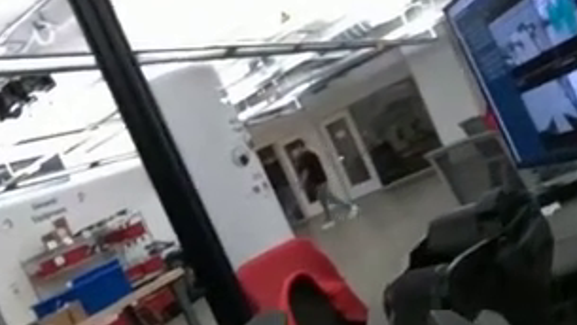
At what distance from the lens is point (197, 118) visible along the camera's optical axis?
15.278 ft

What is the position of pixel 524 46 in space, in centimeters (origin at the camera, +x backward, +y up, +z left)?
(-120.3, 22.2, -45.6)

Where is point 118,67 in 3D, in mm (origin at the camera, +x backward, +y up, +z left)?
(-676, 101, 182)

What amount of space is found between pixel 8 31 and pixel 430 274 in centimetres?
398.2

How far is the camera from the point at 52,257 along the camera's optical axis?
4.894 metres

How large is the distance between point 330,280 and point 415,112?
3758mm

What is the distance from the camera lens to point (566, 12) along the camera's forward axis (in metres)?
1.046

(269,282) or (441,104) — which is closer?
(269,282)

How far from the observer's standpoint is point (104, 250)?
16.417 feet

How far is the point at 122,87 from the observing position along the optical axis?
677 mm

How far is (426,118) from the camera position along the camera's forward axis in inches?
207.65

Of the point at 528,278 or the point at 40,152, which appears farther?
the point at 40,152

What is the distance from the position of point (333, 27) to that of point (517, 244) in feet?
16.421

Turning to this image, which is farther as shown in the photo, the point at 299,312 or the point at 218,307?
the point at 299,312

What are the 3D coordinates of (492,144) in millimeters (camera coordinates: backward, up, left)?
(-2721, 75, -904)

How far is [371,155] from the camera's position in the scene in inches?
206.89

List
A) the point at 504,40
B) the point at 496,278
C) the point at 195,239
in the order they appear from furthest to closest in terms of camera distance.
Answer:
the point at 504,40
the point at 195,239
the point at 496,278

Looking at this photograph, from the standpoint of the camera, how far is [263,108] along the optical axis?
5.228m

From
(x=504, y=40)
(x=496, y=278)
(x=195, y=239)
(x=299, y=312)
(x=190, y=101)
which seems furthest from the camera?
(x=190, y=101)

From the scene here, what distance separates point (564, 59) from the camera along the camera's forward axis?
1.100m

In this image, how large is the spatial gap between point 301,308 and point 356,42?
13.191ft

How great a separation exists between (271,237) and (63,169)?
6.002 ft

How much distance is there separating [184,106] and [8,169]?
1559 millimetres
